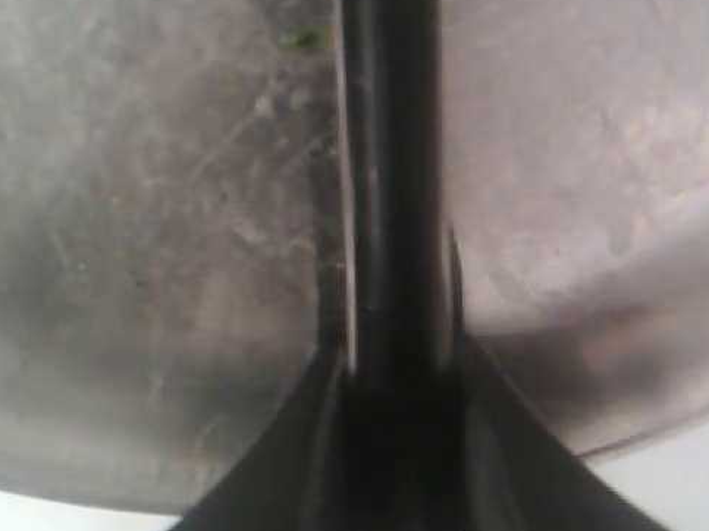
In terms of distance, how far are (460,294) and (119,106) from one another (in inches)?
2.40

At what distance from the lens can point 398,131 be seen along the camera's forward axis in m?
0.103

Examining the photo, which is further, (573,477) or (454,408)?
(454,408)

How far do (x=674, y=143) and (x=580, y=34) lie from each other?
0.024 metres

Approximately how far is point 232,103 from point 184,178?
0.014m

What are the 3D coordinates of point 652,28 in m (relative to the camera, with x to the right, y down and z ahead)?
(0.045, -0.036, 0.107)

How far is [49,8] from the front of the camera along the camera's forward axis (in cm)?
10.4

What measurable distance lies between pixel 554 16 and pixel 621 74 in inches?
0.55

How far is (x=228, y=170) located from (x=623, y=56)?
6.3 centimetres

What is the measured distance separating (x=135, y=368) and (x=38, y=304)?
0.061 ft

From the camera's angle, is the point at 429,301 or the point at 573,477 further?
the point at 429,301

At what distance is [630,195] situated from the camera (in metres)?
0.117

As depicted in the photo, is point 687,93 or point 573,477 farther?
point 687,93

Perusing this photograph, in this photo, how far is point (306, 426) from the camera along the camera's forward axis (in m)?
0.095

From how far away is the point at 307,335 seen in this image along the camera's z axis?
0.404 ft

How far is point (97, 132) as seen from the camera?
0.110 meters

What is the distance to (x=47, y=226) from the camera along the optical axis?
0.116 meters

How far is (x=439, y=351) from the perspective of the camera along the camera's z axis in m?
0.108

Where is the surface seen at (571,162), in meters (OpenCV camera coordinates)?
(0.035, -0.017, 0.114)

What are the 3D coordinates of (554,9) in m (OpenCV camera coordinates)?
(0.029, -0.038, 0.105)

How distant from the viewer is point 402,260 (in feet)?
0.345
